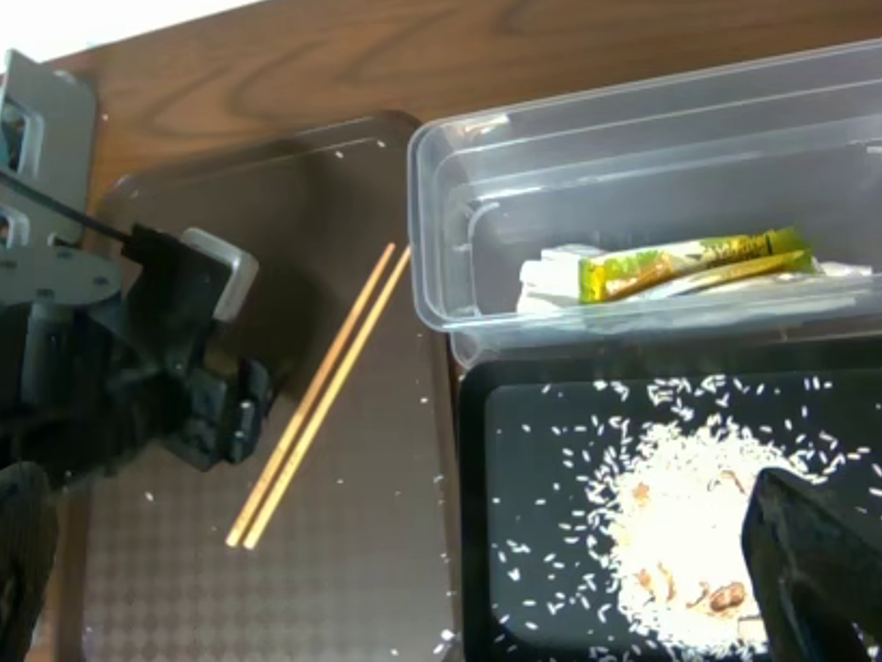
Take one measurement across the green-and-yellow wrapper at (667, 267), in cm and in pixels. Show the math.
Actual span ≈ 13.1 cm
Edges: (580, 282), (807, 244)
Span in the image = √((807 - 580)² + (282 - 244)²) = 230 px
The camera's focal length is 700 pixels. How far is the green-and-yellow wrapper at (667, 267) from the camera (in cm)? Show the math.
Depth = focal length · actual span / span in the image = 700 · 13.1 / 230 = 39.9 cm
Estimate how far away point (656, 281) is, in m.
0.413
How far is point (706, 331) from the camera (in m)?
0.424
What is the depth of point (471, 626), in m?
0.414
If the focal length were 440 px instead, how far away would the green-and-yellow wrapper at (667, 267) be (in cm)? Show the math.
Depth = focal length · actual span / span in the image = 440 · 13.1 / 230 = 25.1 cm
